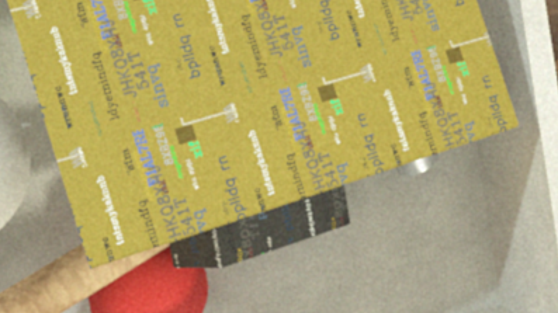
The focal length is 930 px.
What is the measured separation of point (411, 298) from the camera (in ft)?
1.916

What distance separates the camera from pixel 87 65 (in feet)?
1.378

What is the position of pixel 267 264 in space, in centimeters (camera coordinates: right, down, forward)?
(-0.6, 6.5, 57.5)

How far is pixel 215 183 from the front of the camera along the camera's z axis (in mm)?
424

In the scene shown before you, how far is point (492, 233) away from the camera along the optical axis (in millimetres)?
581

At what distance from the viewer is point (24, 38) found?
417 mm

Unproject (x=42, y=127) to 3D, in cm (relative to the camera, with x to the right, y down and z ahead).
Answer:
(-13.4, -1.8, 55.8)

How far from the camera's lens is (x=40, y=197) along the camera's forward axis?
560 millimetres

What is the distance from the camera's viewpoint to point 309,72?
43.7 centimetres

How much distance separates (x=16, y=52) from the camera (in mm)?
555

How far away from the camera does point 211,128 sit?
1.400 ft
